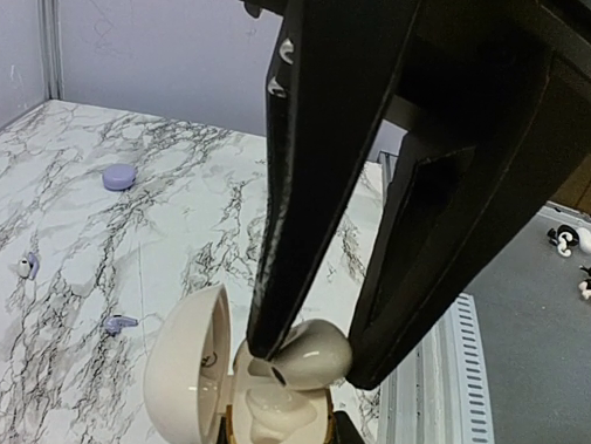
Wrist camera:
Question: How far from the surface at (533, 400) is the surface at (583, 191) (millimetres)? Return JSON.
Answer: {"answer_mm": 2744}

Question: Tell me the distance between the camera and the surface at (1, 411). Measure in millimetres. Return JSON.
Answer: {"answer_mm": 248}

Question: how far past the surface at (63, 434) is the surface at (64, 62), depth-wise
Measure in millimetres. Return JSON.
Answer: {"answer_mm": 468}

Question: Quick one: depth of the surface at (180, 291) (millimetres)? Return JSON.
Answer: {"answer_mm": 399}

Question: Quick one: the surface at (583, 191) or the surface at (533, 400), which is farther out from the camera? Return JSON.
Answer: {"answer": "surface at (583, 191)"}

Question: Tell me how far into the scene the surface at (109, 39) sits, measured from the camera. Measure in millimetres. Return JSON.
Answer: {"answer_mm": 680}

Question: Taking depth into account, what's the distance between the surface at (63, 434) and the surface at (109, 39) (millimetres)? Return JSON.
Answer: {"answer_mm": 717}

